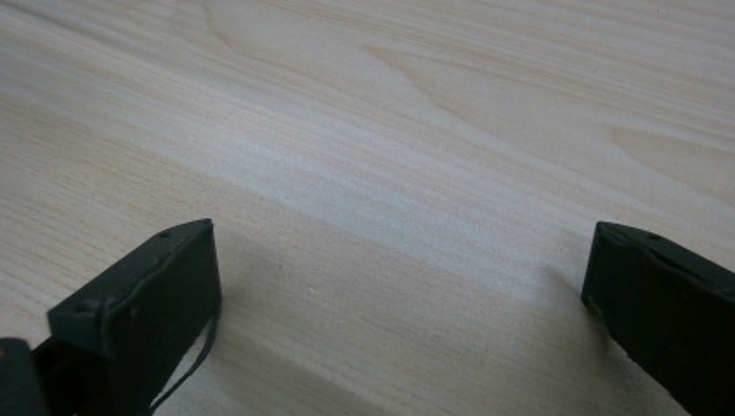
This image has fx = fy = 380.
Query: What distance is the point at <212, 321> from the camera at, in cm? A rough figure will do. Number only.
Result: 9
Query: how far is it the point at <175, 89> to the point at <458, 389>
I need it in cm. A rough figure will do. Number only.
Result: 13
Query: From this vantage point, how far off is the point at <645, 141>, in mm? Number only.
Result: 120
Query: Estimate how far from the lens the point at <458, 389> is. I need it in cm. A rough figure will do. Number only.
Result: 9
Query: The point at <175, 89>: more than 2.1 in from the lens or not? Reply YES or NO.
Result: YES
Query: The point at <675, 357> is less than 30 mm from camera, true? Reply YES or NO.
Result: NO
